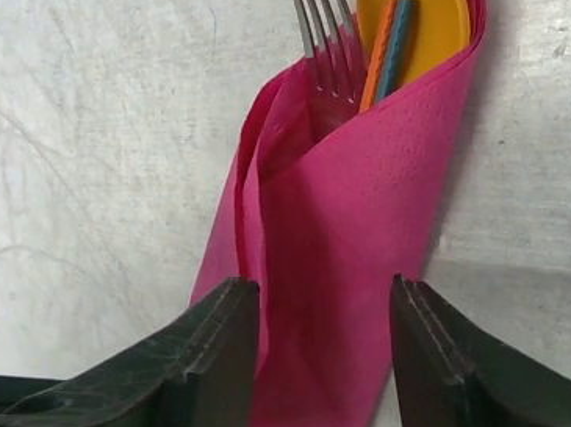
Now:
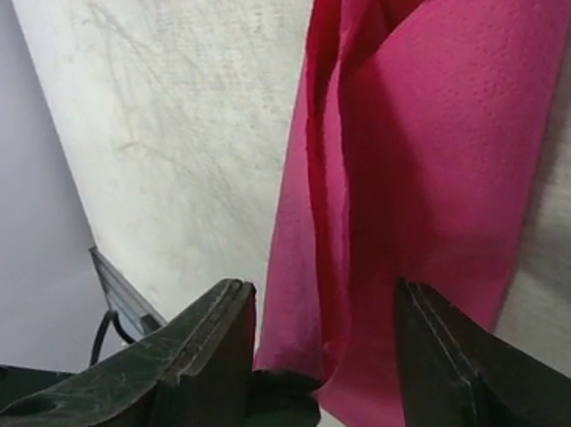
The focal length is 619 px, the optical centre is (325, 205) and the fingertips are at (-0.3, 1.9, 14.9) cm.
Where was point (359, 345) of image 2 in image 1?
[266, 406]
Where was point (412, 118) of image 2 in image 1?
[339, 200]
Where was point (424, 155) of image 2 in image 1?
[346, 227]
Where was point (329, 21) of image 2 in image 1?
[262, 130]
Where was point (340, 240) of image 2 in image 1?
[262, 307]
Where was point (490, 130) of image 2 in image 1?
[401, 207]
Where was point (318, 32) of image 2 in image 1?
[250, 137]
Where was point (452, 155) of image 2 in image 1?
[370, 226]
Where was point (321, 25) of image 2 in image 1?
[254, 133]
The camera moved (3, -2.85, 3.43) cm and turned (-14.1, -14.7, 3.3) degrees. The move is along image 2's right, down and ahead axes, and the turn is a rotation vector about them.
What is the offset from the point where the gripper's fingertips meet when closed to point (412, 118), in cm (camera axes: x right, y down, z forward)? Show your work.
Match in image 1: (339, 200)
Lens distortion: small
With the camera's turn undone = (339, 200) rotated by (14.1, 14.7, -3.3) degrees = (502, 34)
Shift in x = 502 - 412 = 90 px
Pixels from centre = 502 - 325 = 177 px
Depth = (focal length · move right - pixels from centre · move ahead) / shift = (619 · 3 - 177 · 3.43) / 90 = (1857 - 607.11) / 90 = 1249.89 / 90 = 13.9 cm
Right of the camera = (x - centre x) · depth / focal length = (412 - 325) · 13.9 / 619 = 2.0 cm
Down from the camera = (y - centre y) · depth / focal length = (118 - 205) · 13.9 / 619 = -2.0 cm
From the fingertips = (right, down, depth) - fingertips = (2.0, -2.0, 13.9) - (-0.3, 1.9, 14.9) = (2.3, -3.9, -1.0) cm
Between the fingers? no
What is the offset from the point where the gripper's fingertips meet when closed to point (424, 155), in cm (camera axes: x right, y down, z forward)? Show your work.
Match in image 1: (346, 227)
Lens distortion: small
With the camera's turn undone = (346, 227) rotated by (14.1, 14.7, -3.3) degrees = (510, 63)
Shift in y = 63 - 155 = -92 px
Pixels from centre = 63 - 205 = -142 px
Depth = (focal length · move down - pixels from centre · move ahead) / shift = (619 · (-2.85) - (-142) · 3.43) / (-92) = (-1764.15 - (-487.06)) / (-92) = -1277.09 / (-92) = 13.9 cm
Right of the camera = (x - centre x) · depth / focal length = (424 - 325) · 13.9 / 619 = 2.2 cm
Down from the camera = (y - centre y) · depth / focal length = (155 - 205) · 13.9 / 619 = -1.1 cm
From the fingertips = (right, down, depth) - fingertips = (2.2, -1.1, 13.9) - (-0.3, 1.9, 14.9) = (2.5, -3.0, -1.0) cm
Between the fingers? no
